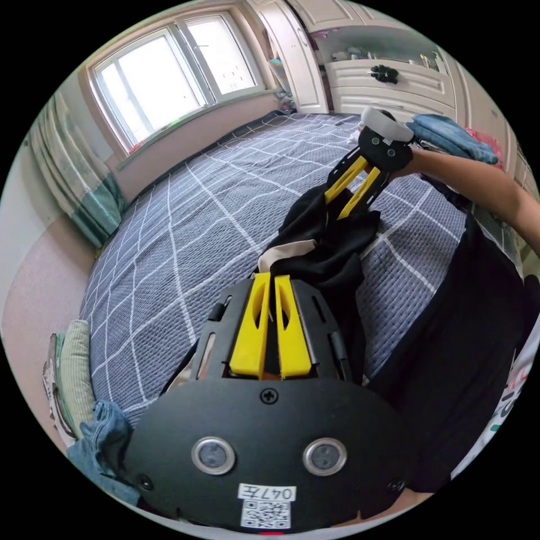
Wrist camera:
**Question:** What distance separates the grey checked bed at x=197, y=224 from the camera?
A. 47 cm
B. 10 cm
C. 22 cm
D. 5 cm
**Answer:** A. 47 cm

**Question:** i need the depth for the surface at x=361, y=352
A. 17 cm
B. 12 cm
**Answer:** A. 17 cm

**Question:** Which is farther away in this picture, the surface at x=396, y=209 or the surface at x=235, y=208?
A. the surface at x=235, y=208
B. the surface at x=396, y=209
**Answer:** A. the surface at x=235, y=208

